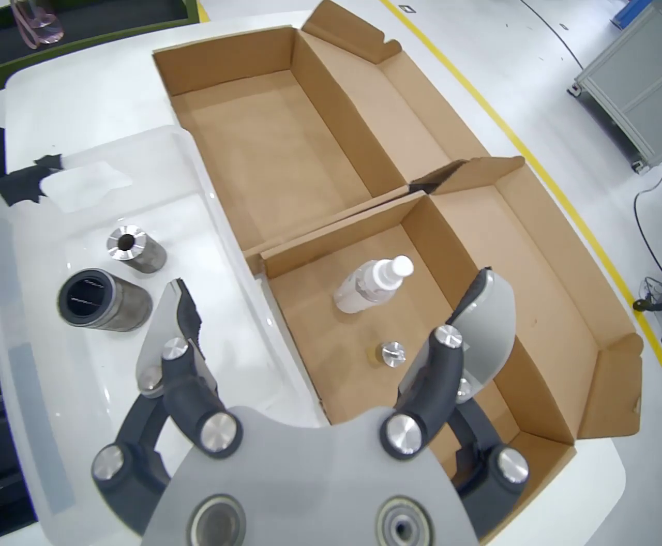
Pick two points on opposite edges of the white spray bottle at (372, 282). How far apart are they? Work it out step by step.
Real size ~ 3.8 cm
Opposite edges: (360, 266), (387, 301)
Size in pixels = sqrt((387 - 360)**2 + (301 - 266)**2) = 44 px
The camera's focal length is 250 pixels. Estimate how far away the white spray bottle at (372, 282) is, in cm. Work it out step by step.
Distance = focal length * real size / size in pixels = 250 * 3.8 / 44 = 21.6 cm
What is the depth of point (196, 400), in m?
0.068
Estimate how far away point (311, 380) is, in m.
0.270
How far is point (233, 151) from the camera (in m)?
0.345
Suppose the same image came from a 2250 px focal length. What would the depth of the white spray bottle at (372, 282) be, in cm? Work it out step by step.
Distance = focal length * real size / size in pixels = 2250 * 3.8 / 44 = 194.3 cm
